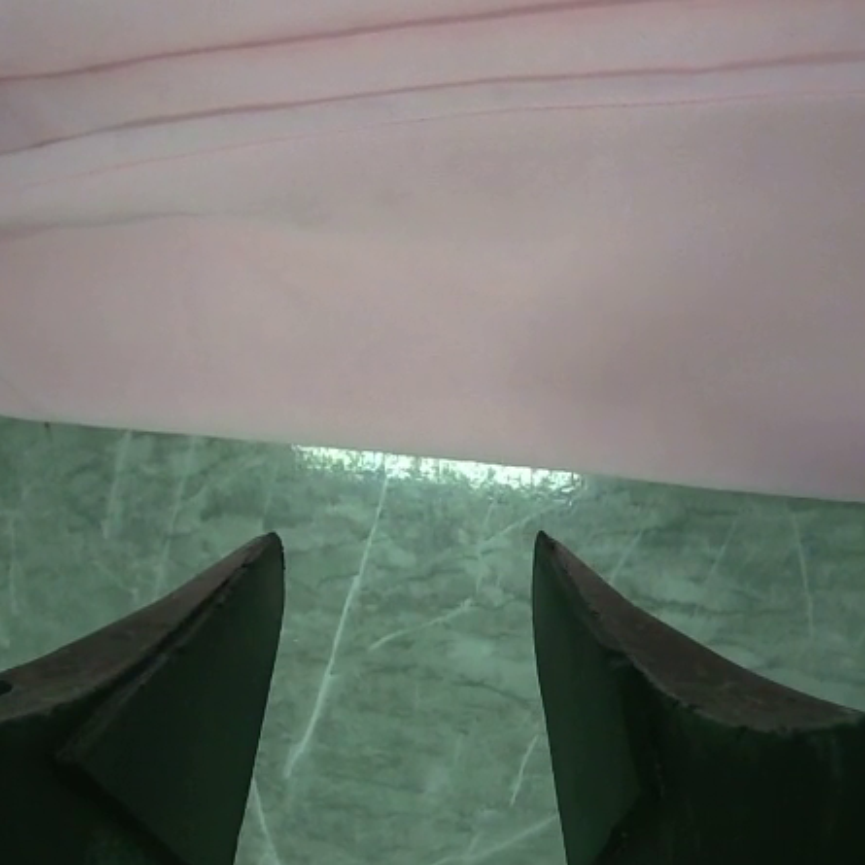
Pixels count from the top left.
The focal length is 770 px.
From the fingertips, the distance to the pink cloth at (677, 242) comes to 109 millimeters.
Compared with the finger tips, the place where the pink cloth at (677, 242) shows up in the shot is higher.
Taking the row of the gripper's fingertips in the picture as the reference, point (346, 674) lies below it.
